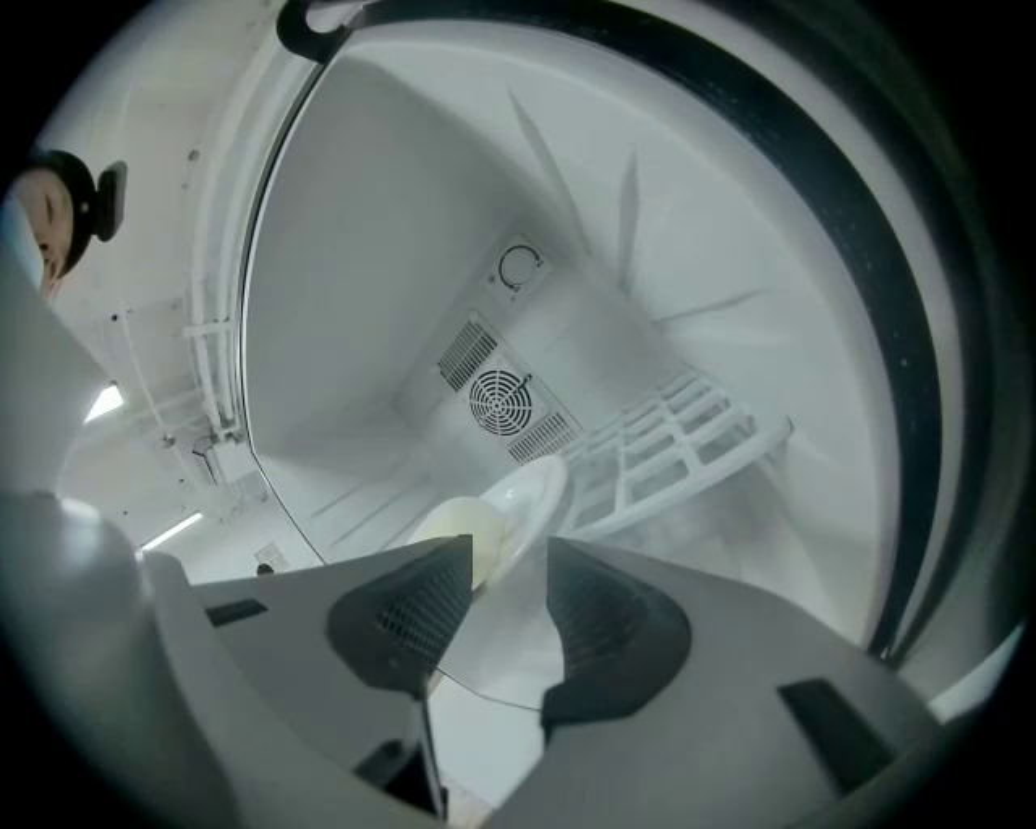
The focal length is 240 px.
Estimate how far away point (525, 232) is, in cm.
21.2
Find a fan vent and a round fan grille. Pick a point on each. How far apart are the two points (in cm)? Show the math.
Fan vent: pixel (552, 436), depth: about 27.8 cm
Round fan grille: pixel (502, 402), depth: about 28.2 cm
Difference in the image plane: about 7.0 cm
Depth difference = 28.2 - 27.8 = 0.4 cm
Total distance = sqrt(difference in the image plane^2 + depth difference^2) = sqrt(7.0^2 + 0.4^2) = 7.0 cm
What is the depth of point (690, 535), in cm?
21.5
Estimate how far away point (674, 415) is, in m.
0.130
